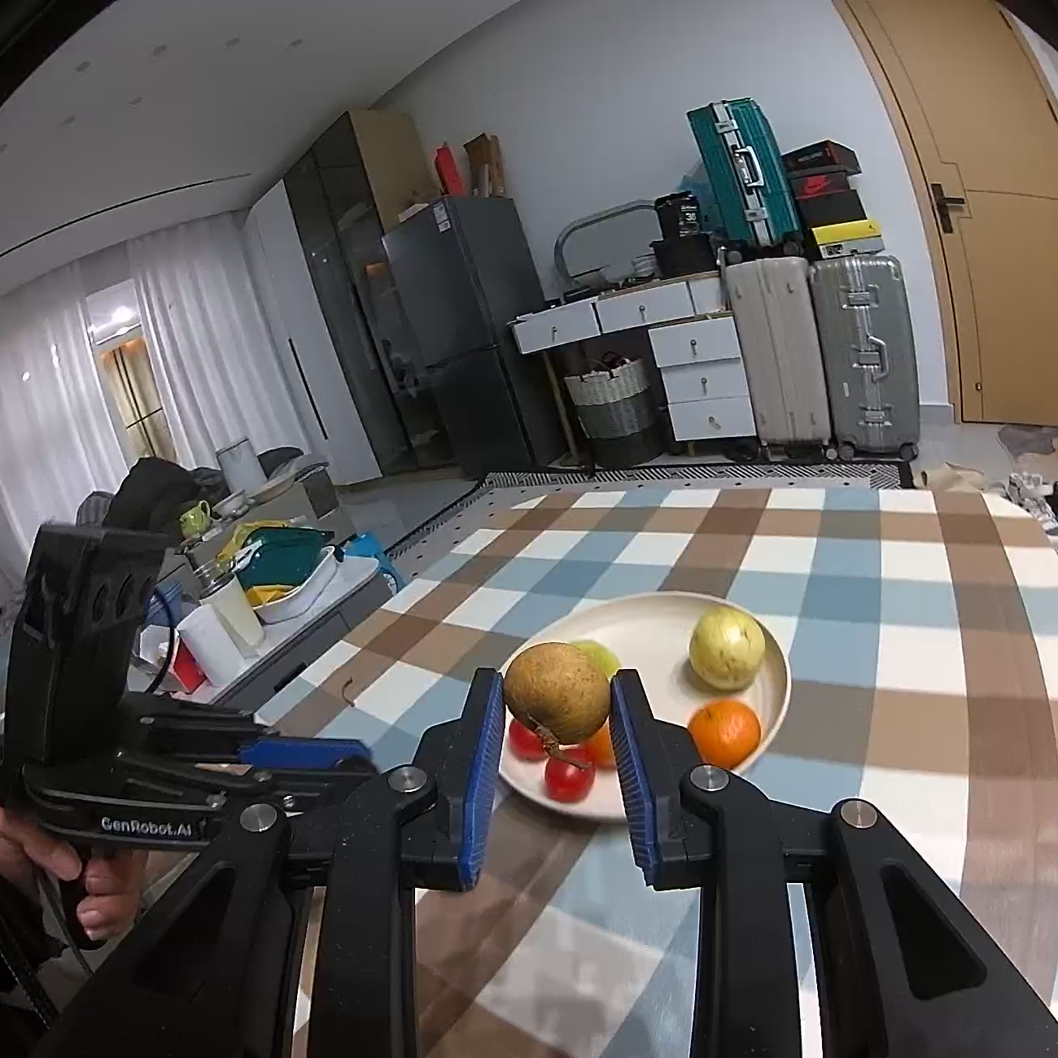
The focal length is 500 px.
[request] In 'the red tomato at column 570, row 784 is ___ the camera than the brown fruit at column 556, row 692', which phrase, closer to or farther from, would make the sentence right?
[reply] Farther from.
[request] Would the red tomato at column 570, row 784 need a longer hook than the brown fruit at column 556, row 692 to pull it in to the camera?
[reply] Yes.
